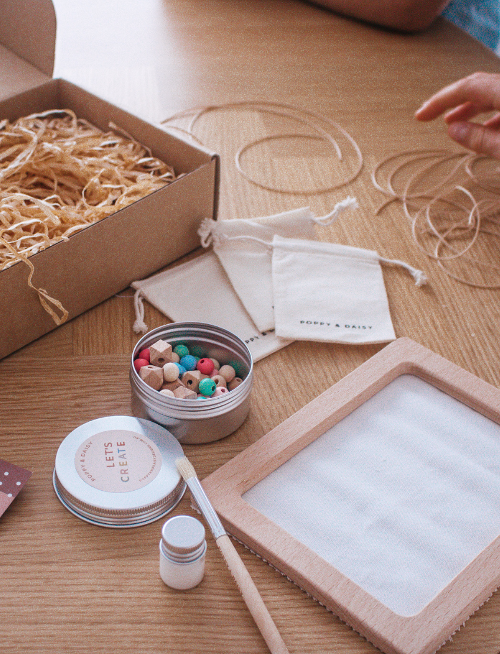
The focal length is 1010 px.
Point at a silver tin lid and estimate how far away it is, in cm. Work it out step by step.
Position in the image: (118, 472)
Opposite edges: (54, 471), (178, 472)
Size in the image = √((178 - 54)² + (472 - 471)²) = 124 px
True size ≈ 6.7 cm
Distance from the camera = focal length × true size / size in the image = 1010 × 6.7 / 124 = 54.6 cm
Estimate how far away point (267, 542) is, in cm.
52.7
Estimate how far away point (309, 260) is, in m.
0.704
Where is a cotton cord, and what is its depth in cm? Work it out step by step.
Position in the image: (283, 112)
Opposite edges: (163, 120), (363, 159)
Size in the image = √((363 - 163)² + (159 - 120)²) = 204 px
True size ≈ 17.2 cm
Distance from the camera = focal length × true size / size in the image = 1010 × 17.2 / 204 = 85.2 cm
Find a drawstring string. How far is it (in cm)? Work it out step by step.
Position in the image: (408, 267)
Opposite edges: (379, 255), (427, 281)
Size in the image = √((427 - 379)² + (281 - 255)²) = 55 px
True size ≈ 3.8 cm
Distance from the camera = focal length × true size / size in the image = 1010 × 3.8 / 55 = 69.8 cm
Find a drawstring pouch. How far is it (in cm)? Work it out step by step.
Position in the image: (202, 302)
Opposite edges: (135, 281), (289, 341)
Size in the image = √((289 - 135)² + (341 - 281)²) = 165 px
True size ≈ 11.0 cm
Distance from the camera = focal length × true size / size in the image = 1010 × 11.0 / 165 = 67.3 cm
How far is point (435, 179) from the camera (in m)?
0.809
